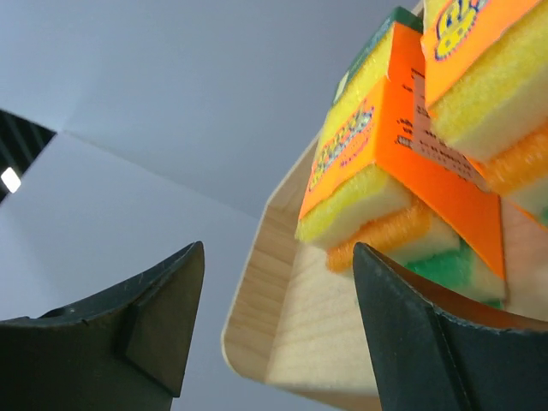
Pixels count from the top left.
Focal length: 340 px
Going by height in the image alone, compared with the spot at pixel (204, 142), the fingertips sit lower.
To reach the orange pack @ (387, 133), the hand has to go right.
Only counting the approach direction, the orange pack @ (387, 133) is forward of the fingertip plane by 3.1 cm.
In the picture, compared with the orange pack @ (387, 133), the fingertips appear lower.
